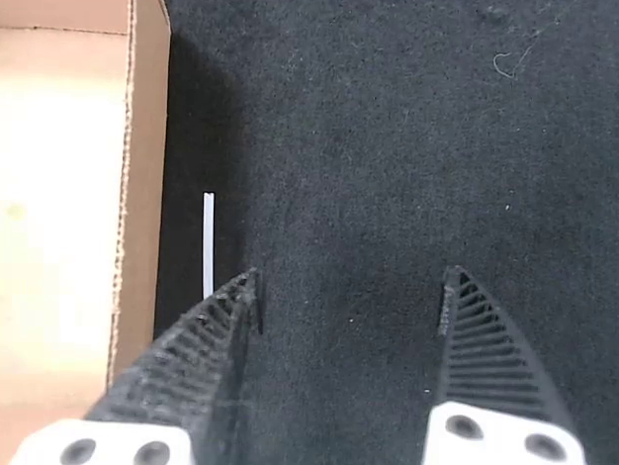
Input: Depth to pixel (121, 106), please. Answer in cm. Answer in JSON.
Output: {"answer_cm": 17.3}
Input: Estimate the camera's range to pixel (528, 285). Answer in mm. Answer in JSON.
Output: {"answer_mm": 179}
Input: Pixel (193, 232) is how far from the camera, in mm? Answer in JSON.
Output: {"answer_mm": 170}
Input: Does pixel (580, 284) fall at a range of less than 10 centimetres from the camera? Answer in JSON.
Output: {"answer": false}
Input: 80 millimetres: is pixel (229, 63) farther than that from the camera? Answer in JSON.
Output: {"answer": true}
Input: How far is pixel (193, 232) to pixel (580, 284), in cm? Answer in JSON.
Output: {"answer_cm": 15.4}
